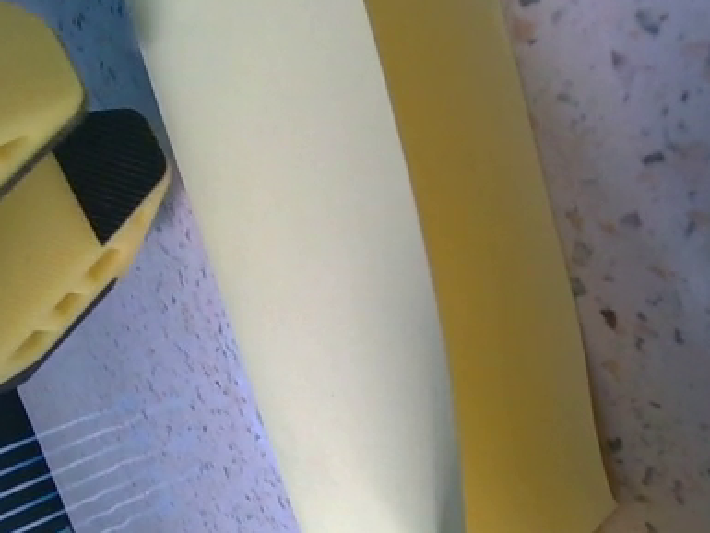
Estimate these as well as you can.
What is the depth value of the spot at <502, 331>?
About 8.3 cm.
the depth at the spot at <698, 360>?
About 7.0 cm.
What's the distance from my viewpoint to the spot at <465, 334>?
About 8.3 cm.
